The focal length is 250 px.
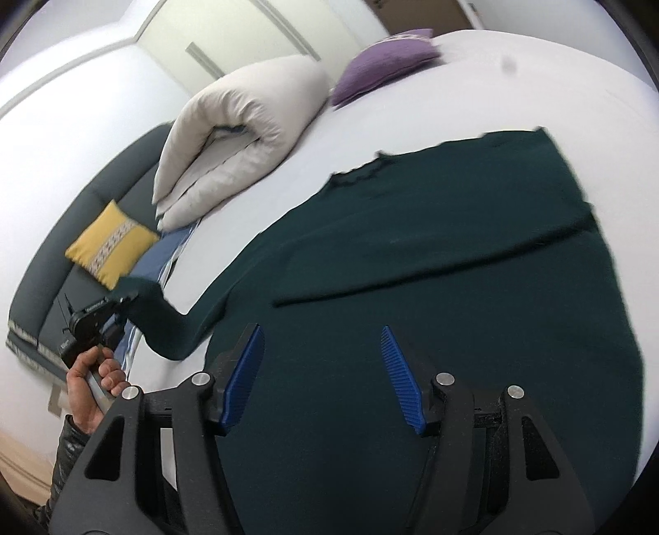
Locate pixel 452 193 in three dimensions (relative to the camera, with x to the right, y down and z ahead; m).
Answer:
(0.151, -0.087, 0.264)

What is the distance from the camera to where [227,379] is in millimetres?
77

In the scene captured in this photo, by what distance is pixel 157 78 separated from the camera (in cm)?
166.0

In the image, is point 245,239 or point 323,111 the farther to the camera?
point 323,111

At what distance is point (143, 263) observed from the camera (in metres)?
0.978

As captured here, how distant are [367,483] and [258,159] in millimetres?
829

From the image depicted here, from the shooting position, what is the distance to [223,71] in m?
1.828

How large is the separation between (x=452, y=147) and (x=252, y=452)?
463mm

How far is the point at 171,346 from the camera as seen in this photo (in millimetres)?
387

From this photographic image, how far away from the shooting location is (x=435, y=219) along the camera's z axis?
258 mm

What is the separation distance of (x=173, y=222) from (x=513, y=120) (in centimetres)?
127.0

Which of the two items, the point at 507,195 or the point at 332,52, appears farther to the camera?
the point at 332,52

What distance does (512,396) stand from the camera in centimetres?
5.9

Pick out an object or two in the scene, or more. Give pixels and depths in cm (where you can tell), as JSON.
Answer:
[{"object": "blue blanket", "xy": [165, 256], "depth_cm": 93.5}, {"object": "dark green sweater", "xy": [452, 267], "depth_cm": 21.3}, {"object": "rolled beige duvet", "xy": [238, 136], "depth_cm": 78.9}, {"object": "yellow cushion", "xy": [111, 243], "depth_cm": 96.1}, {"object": "white bed", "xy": [474, 82], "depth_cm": 41.9}, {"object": "dark grey sofa", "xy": [50, 279]}]

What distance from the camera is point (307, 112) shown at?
2.728 feet

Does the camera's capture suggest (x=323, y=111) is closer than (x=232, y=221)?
No

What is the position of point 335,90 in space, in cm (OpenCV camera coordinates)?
(4.3, -66.2, 78.9)

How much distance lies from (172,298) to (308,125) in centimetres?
82.0
